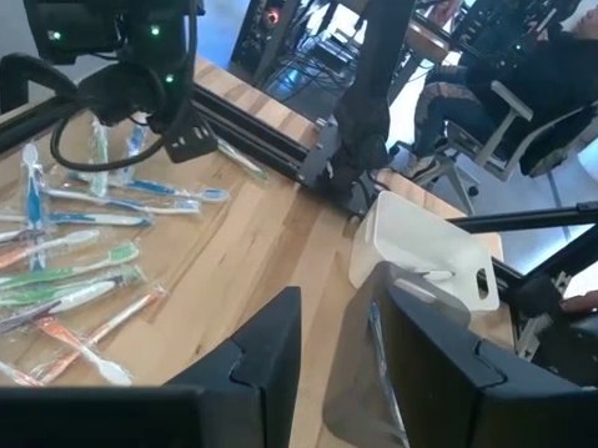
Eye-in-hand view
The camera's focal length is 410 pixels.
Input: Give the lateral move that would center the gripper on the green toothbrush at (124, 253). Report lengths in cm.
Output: It's 21.1 cm left.
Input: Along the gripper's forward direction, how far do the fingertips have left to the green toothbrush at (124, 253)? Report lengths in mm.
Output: The green toothbrush at (124, 253): 297 mm.
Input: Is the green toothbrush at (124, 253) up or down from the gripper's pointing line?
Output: Shift down.
